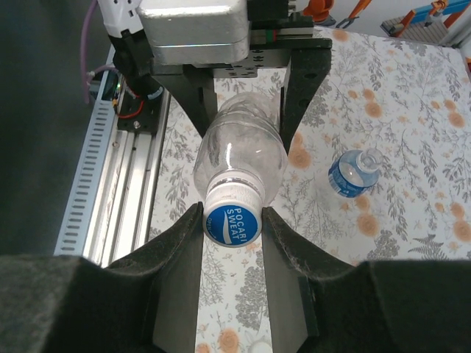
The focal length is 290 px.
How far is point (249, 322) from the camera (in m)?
0.432
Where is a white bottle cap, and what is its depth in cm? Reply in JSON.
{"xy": [234, 204], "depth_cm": 13.3}
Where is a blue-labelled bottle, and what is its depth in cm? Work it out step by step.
Pixel: (354, 173)
Opposite edges: (333, 188), (380, 153)
Size in the image = sqrt((380 - 333)**2 + (188 - 153)**2) = 59 px
Physical size ~ 8.6 cm
Depth = focal length * physical size / size in the image = 290 * 8.6 / 59 = 42.3 cm
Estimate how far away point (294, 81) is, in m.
0.176
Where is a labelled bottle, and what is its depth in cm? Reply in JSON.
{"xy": [241, 163], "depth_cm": 16.7}
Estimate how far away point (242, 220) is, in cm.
13.6
